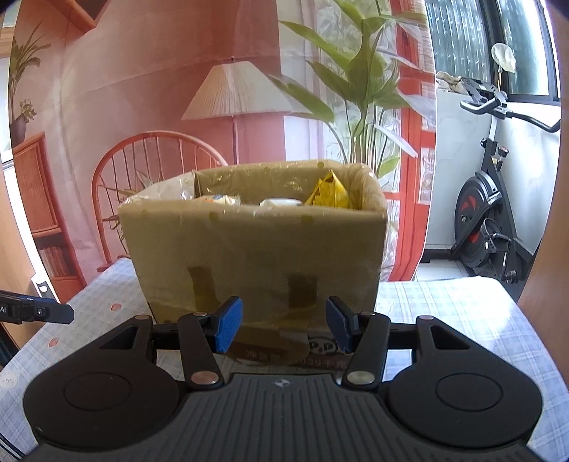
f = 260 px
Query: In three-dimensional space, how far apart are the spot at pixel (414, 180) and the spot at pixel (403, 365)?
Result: 47.3 cm
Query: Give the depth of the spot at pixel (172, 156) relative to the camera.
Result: 54.3 cm
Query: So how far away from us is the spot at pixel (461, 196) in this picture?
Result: 125.7 cm
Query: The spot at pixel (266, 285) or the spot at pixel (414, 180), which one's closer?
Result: the spot at pixel (266, 285)
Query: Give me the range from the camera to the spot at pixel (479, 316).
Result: 34.3 cm
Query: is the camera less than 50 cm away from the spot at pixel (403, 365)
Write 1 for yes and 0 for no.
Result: 1
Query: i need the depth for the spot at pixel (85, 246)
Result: 61.4 cm
